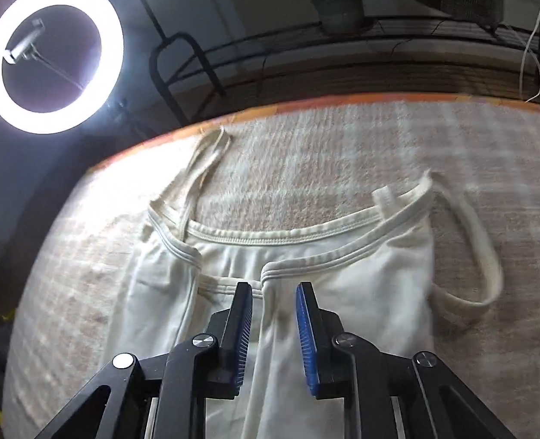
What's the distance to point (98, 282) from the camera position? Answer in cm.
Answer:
22.2
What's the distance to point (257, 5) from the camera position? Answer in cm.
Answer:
85.5
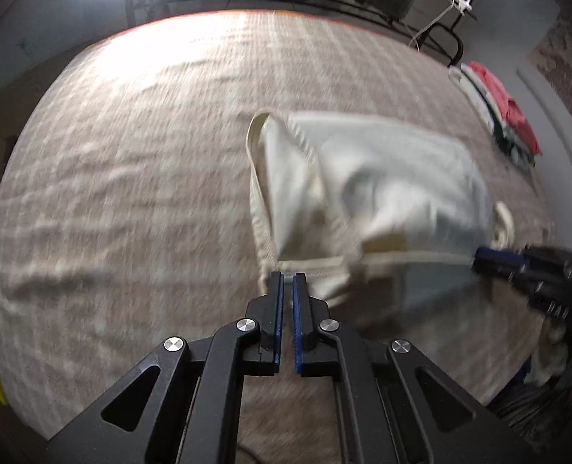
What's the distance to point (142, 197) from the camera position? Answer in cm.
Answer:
13.7
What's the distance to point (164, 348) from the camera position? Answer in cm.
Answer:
6.4
